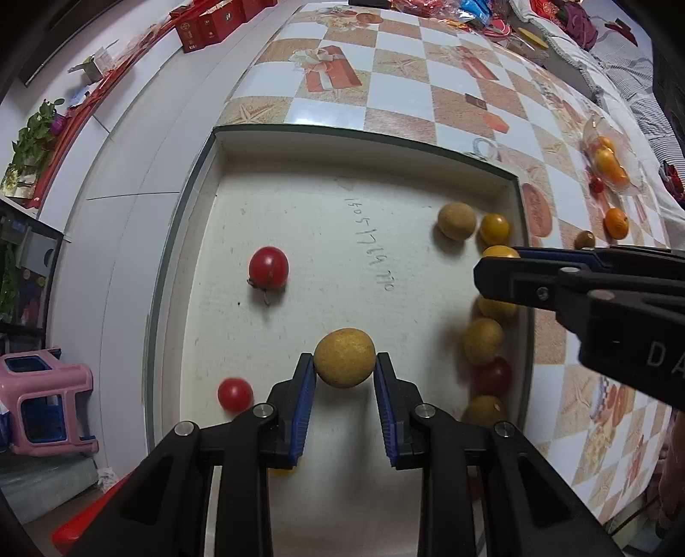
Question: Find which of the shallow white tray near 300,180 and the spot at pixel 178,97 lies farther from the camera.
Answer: The spot at pixel 178,97

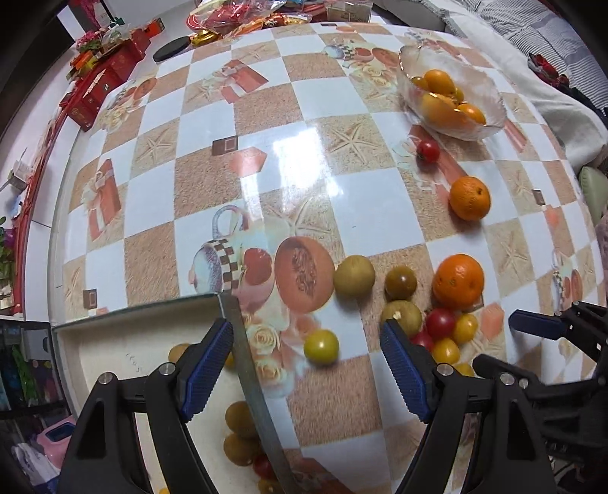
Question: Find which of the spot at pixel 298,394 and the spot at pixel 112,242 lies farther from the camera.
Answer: The spot at pixel 112,242

